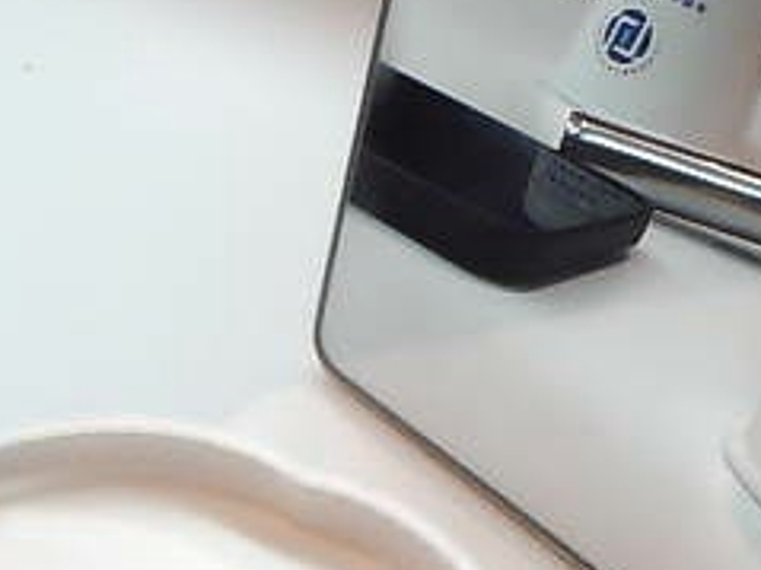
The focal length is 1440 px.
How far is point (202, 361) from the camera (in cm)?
22.8
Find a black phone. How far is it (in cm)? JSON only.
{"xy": [520, 214], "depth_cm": 20.6}
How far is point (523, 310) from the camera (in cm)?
20.8
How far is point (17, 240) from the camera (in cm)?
24.8
